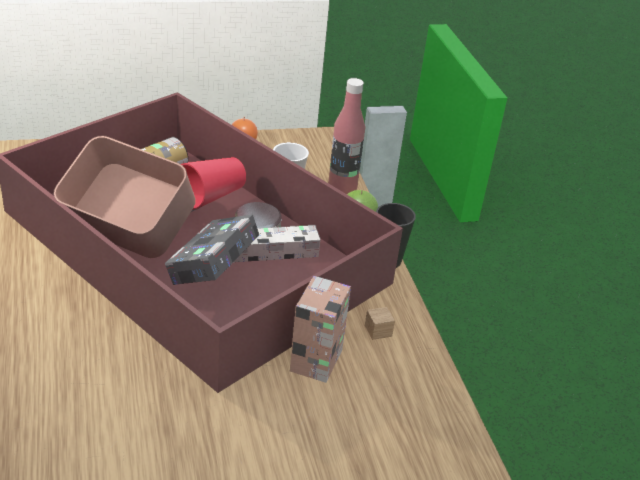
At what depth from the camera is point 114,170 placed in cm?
159.8

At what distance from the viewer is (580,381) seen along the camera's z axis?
2.750 meters

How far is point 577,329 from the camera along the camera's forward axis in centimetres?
294.6

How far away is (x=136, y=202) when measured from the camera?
156.1 cm

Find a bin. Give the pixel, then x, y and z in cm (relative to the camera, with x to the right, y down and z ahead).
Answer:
[128, 195], at (-33.4, -7.8, 156.9)

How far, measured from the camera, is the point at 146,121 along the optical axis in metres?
1.784

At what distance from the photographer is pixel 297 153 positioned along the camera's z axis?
175.5cm

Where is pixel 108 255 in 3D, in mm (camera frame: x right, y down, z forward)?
(-332, 24, 1411)

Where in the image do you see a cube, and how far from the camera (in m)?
(379,323), 1.433 m

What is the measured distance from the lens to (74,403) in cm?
128.9

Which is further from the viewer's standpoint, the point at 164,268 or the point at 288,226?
the point at 288,226

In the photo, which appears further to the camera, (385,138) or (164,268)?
(385,138)

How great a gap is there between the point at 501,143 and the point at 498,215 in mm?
569

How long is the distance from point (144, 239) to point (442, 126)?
2.210 metres

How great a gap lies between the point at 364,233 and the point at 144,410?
49.9cm

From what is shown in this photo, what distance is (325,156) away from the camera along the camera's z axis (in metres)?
1.899

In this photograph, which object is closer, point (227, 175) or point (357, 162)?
point (227, 175)

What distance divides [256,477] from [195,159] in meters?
0.810

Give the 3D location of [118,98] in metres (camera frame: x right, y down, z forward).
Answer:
(-0.462, -0.324, 2.062)
